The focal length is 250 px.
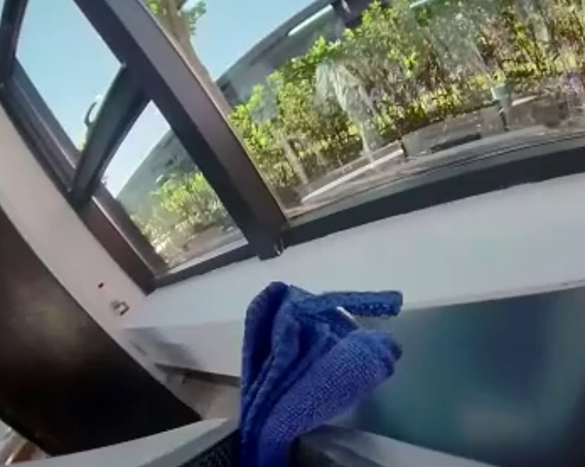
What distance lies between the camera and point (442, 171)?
21.73 inches

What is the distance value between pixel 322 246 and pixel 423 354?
19.01 inches

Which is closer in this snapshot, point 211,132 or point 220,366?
point 211,132

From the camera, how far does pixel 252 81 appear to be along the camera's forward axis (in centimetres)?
64.5

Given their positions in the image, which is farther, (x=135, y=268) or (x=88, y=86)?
(x=135, y=268)

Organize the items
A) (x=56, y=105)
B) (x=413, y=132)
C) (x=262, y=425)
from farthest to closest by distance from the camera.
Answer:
(x=56, y=105), (x=413, y=132), (x=262, y=425)

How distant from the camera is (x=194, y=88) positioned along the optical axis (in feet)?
2.133

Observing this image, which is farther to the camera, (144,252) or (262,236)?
(144,252)

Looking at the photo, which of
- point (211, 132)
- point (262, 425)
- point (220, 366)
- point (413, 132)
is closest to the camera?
point (262, 425)

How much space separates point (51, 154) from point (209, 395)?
4.656 feet

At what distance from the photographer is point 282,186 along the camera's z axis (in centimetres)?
77.5

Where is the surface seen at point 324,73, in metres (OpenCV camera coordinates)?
(0.079, -0.375, 0.580)

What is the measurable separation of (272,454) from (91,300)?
4.500ft

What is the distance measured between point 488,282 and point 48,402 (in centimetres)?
104.3

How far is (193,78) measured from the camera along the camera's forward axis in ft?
2.157

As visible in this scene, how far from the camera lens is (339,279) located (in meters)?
0.488

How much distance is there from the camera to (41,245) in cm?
89.2

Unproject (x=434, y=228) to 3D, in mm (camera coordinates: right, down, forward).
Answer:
(273, -18, 478)

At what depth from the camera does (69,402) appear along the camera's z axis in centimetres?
47.4

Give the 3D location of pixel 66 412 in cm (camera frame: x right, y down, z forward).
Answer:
(-66.1, 48.8, 45.4)

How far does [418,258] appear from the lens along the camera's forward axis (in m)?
0.424

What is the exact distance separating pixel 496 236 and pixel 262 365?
17.62 inches

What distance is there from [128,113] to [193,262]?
2.007 ft
